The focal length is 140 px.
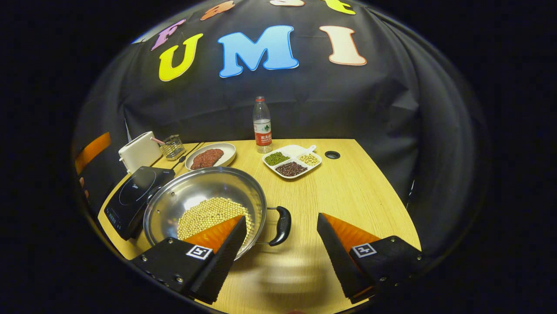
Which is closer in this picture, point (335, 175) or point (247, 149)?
point (335, 175)

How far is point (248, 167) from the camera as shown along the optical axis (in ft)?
1.438

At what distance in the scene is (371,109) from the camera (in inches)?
17.61

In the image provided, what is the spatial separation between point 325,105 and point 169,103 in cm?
79.9

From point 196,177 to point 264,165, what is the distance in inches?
8.36

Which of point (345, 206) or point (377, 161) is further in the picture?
point (377, 161)

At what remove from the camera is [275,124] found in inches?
22.50

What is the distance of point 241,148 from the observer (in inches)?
21.94

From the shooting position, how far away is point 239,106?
0.541 meters

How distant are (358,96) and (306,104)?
0.224m

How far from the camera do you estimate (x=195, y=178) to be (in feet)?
0.985

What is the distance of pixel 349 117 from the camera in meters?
0.498

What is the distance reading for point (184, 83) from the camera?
1.546ft

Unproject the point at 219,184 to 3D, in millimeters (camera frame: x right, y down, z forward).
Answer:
(-143, 66, 306)

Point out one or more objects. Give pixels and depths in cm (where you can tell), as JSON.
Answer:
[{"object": "cooktop", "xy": [132, 198]}, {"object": "bench", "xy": [357, 187], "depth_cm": 30.9}]

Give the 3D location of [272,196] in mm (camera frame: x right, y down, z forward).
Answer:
(-17, 97, 321)

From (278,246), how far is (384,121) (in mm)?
622

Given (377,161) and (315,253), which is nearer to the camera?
(315,253)
